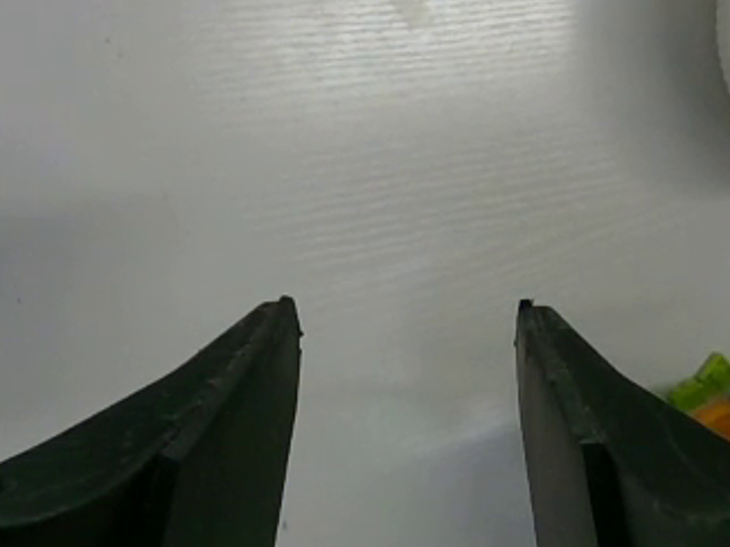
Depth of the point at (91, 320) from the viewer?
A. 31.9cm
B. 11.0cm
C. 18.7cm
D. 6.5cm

A

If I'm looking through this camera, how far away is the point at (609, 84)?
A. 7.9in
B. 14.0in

B

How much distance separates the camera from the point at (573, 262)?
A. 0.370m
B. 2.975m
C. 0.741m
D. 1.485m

A

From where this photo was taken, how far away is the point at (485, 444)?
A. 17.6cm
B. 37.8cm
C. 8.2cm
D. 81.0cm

B

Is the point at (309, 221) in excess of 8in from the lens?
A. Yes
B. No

A

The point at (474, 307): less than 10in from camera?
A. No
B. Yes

A

